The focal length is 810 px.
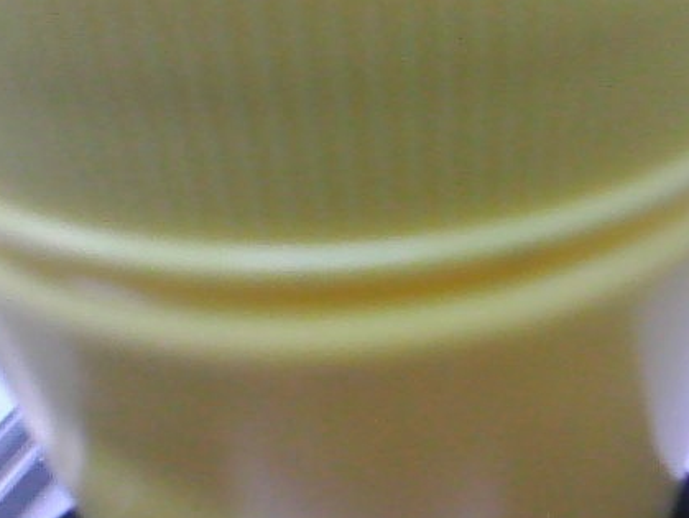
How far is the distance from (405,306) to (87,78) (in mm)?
25

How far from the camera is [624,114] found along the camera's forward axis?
6.0 centimetres

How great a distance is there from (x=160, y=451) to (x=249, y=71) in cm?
2.9

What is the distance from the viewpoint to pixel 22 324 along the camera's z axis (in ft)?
0.21

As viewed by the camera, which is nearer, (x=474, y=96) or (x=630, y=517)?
(x=474, y=96)

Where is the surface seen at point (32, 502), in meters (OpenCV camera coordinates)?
(-0.097, 0.076, 0.260)

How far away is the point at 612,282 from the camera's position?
0.07 meters

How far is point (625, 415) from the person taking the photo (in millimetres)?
72

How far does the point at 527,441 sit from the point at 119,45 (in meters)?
0.04

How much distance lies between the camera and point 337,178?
0.174 ft

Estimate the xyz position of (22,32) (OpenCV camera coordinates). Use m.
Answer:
(-0.019, -0.014, 0.051)

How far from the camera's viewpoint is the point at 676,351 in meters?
0.10

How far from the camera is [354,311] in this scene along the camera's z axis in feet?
0.18

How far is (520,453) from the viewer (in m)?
0.06

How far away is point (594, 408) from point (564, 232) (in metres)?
0.02

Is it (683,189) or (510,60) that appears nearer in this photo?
(510,60)

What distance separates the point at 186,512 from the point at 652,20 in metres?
0.05

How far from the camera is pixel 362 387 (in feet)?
0.18

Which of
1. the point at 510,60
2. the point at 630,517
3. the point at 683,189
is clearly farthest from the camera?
the point at 683,189

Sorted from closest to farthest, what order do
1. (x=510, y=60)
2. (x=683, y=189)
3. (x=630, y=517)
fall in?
1. (x=510, y=60)
2. (x=630, y=517)
3. (x=683, y=189)

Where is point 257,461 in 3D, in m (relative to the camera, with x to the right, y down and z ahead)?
(-0.006, 0.015, 0.059)

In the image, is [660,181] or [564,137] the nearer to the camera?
[564,137]

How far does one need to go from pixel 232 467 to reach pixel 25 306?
1.9cm
